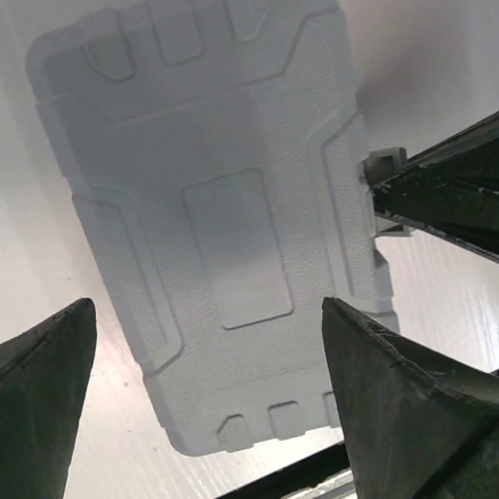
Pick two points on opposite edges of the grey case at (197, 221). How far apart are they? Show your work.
Real size ≈ 10.9 cm
Edges: (93, 248), (362, 180)
Size in pixels = √((362 − 93)² + (248 − 180)²) = 277 px
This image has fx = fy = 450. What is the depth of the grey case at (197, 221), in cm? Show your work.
Depth = focal length × real size / size in pixels = 450 × 10.9 / 277 = 17.7 cm
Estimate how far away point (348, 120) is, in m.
0.164
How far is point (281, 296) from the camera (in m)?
0.185
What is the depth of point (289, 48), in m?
0.156
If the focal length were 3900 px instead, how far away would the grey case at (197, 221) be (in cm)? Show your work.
Depth = focal length × real size / size in pixels = 3900 × 10.9 / 277 = 153.5 cm
